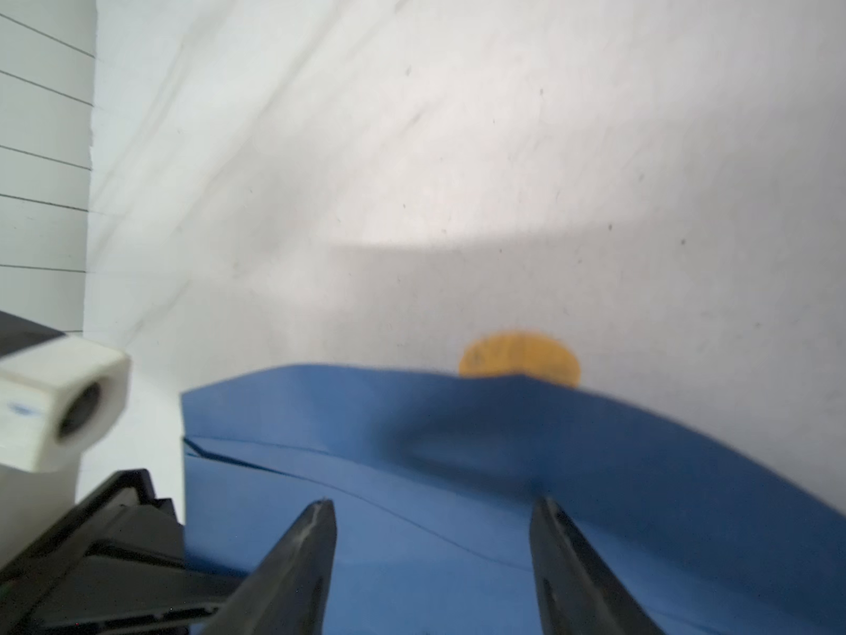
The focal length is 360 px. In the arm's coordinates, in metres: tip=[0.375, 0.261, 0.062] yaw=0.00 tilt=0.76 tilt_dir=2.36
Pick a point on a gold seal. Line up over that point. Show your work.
Gold seal: at (519, 361)
Where the gripper would land: (507, 469)
Gap right in the image: about 0.005 m
Gap up in the image: about 0.038 m
Image right, in the arm's axes = (cos(yaw), sin(yaw)) = (cos(0.00), sin(0.00)) = (1.000, 0.000)
Image up, in the arm's axes = (-sin(yaw), cos(yaw)) = (0.000, 1.000)
Move = gap right * image right + gap up * image up = 0.005 * (1.000, 0.000) + 0.038 * (0.000, 1.000) = (0.005, 0.038) m
New position = tip + move = (0.375, 0.261) + (0.005, 0.038) = (0.380, 0.299) m
Distance to move = sqrt(0.005^2 + 0.038^2) = 0.038 m
Already lined up (within 0.02 m)? 0.038 >= 0.02, so no
